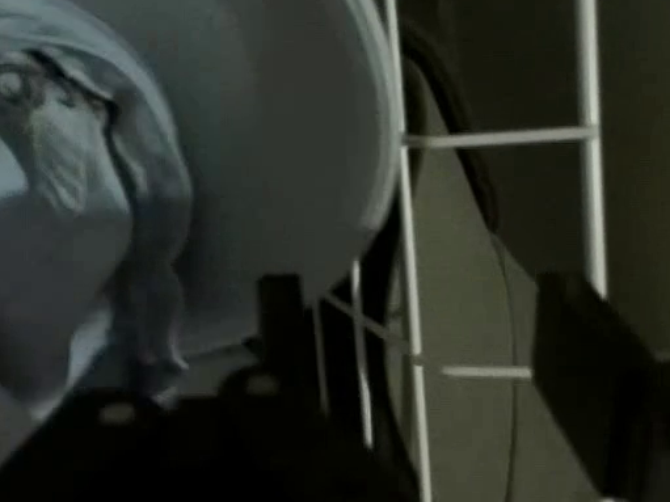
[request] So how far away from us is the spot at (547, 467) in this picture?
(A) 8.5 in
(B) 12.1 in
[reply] B
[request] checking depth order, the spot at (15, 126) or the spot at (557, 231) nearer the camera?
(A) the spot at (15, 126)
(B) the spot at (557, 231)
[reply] A
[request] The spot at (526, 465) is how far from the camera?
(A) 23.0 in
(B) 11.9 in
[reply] B
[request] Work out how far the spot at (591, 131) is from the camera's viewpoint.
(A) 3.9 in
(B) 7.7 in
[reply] B
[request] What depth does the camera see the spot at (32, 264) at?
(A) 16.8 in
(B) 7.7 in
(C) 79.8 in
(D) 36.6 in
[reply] B
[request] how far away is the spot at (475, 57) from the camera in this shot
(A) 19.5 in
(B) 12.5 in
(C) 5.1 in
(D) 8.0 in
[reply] A
